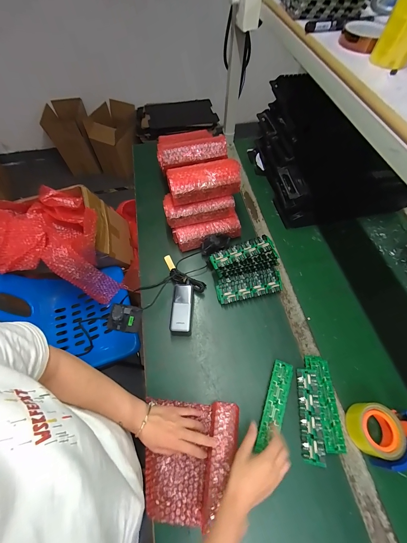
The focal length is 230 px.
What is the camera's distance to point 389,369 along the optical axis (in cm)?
58.3

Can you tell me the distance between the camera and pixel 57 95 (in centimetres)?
191.6

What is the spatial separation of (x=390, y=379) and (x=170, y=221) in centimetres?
71.5

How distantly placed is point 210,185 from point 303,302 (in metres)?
0.44

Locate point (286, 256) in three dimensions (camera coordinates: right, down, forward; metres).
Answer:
(0.274, -0.050, 0.750)

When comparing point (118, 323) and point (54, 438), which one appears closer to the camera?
point (54, 438)

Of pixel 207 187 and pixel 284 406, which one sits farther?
pixel 207 187

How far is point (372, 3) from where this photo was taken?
18.57 inches

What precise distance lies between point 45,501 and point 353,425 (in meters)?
0.57

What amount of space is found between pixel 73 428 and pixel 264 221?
738 mm

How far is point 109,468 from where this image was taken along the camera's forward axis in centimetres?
27.7

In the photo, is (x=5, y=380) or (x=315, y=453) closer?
(x=5, y=380)

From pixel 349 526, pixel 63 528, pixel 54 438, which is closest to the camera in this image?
pixel 63 528

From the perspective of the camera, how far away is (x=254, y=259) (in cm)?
65.6

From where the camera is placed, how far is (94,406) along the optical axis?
40.4cm

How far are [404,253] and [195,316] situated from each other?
718 mm

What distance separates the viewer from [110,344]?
2.927 ft

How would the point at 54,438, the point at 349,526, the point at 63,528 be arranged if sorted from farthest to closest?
the point at 349,526
the point at 54,438
the point at 63,528

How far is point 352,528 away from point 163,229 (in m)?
0.85

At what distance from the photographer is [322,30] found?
1.452 feet

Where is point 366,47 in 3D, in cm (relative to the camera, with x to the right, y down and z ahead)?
(28.5, -39.2, 39.6)

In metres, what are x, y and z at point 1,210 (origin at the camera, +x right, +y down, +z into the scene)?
(-0.781, -0.234, 0.875)

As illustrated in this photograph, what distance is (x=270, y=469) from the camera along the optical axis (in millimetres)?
376
